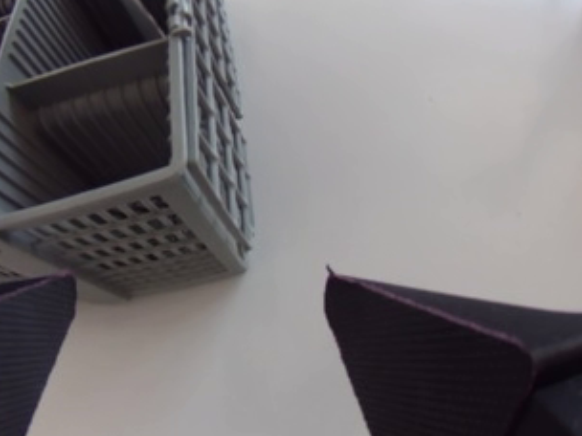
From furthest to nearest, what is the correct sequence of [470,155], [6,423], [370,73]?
[370,73] > [470,155] > [6,423]

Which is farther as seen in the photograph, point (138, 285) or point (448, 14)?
point (448, 14)

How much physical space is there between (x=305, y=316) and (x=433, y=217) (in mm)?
82

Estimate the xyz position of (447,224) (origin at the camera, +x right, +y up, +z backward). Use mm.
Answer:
(81, -5, -215)

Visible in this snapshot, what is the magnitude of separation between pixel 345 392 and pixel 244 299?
0.07 meters

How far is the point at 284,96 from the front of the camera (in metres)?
0.25

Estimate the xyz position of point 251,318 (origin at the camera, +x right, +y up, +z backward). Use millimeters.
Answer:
(-18, -49, -207)

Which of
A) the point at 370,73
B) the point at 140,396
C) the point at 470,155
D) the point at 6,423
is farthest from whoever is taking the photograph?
the point at 370,73

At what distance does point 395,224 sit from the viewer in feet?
0.71

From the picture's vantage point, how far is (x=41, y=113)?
15.1cm

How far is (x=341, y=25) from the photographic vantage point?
268 mm

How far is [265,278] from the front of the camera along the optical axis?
214mm

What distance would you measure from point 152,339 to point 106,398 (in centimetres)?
4.1

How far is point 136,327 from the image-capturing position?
0.21 meters

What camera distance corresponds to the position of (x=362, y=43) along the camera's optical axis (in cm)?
26.1

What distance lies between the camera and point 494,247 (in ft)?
0.68

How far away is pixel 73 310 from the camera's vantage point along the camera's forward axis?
0.334 ft

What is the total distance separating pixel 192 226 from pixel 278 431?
0.11m

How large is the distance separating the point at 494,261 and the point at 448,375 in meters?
0.16

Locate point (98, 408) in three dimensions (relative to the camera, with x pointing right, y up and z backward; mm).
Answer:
(-93, -102, -194)

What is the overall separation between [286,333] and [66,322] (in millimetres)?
122

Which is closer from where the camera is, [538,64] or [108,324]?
[108,324]

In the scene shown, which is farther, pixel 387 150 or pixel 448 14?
pixel 448 14
